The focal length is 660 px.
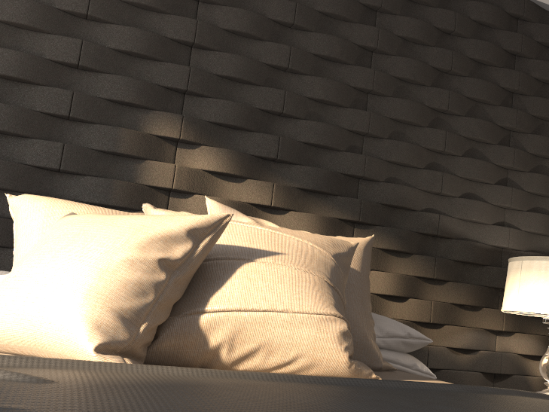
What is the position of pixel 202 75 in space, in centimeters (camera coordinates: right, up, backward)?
(-28, 52, -271)

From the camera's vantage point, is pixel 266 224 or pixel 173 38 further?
pixel 173 38

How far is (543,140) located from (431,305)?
3.48ft

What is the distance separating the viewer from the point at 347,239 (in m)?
2.25

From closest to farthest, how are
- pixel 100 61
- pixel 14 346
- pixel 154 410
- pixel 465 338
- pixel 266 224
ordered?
pixel 154 410, pixel 14 346, pixel 266 224, pixel 100 61, pixel 465 338

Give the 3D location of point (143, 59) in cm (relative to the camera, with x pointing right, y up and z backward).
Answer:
(-50, 57, -268)

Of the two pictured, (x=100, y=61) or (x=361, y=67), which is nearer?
(x=100, y=61)

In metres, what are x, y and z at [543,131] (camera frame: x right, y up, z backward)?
(1.38, 0.38, -3.27)

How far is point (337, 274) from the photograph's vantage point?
1.81m

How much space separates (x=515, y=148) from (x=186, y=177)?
1.65 metres

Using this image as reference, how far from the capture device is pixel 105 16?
2.63 m

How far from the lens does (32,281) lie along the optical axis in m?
1.49

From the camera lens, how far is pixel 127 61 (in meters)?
2.66

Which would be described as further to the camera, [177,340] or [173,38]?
[173,38]

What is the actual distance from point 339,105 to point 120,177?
0.97m

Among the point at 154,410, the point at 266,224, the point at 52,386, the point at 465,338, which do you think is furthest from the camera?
the point at 465,338

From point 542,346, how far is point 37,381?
2.68 m

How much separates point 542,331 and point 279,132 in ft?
5.29

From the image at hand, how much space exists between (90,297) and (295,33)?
182cm

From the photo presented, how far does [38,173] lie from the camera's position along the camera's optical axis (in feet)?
8.23

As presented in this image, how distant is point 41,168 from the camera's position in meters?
2.52

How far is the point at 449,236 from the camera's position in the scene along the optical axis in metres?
2.99

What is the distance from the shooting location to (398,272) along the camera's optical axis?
291cm
